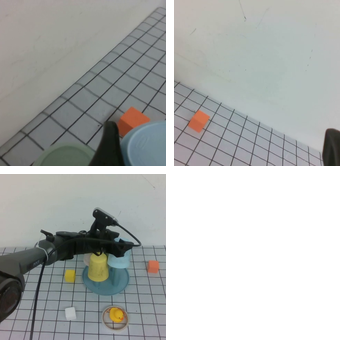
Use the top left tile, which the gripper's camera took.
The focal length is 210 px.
From the look of it, the spot at pixel 89,39 is 46 cm from the camera.
Seen from the camera, the pale green cup at 64,157 lies at a depth of 20 cm.
Straight-line distance, the spot at pixel 161,113 to the pale green cup at 64,157: 31 cm.
distance from the spot at pixel 89,39 to the spot at pixel 119,23 is roughly 13 cm
Looking at the spot at pixel 47,128 and the spot at pixel 119,23, the one further back is the spot at pixel 119,23.
The scene depth at the spot at pixel 161,113 is 45 cm.
